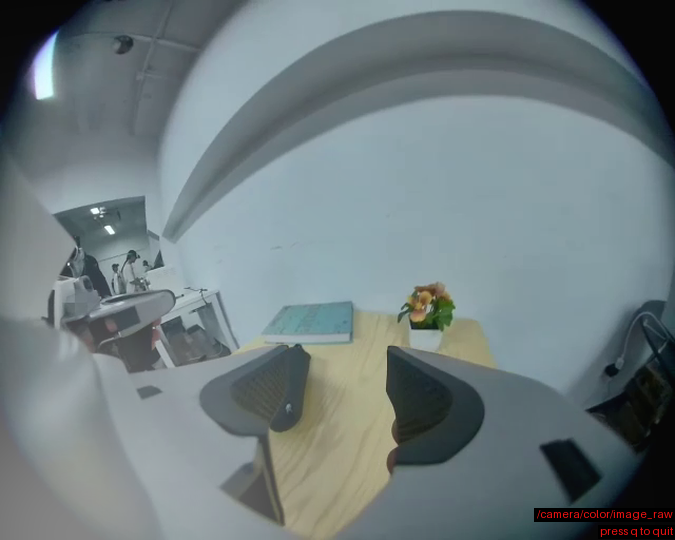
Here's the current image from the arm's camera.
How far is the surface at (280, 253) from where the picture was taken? roughly 642 mm
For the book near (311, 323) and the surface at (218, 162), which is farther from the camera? the surface at (218, 162)
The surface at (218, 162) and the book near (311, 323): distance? roughly 904 mm
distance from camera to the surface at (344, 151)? roughly 415 mm
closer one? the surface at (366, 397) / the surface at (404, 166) the surface at (366, 397)
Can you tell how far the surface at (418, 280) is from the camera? roughly 423 mm
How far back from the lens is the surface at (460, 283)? roughly 370 mm
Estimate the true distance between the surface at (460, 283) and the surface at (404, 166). roughly 347 mm
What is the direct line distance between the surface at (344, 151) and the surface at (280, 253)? roughly 451 mm
